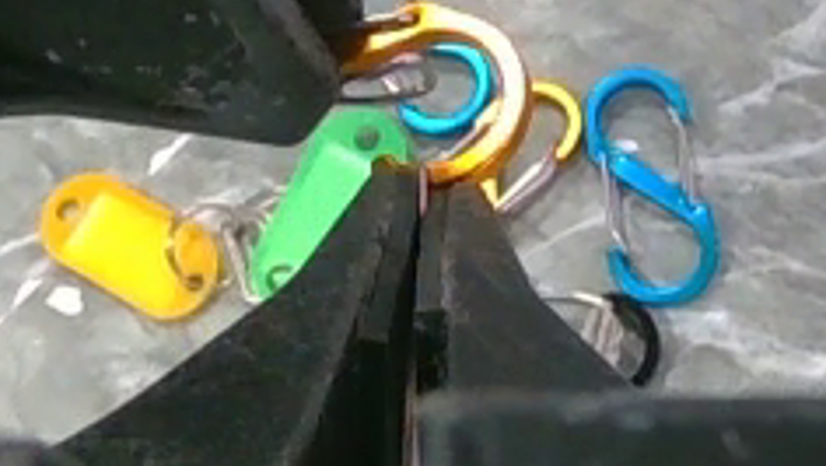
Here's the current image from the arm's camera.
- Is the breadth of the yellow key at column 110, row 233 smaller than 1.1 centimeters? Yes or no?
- No
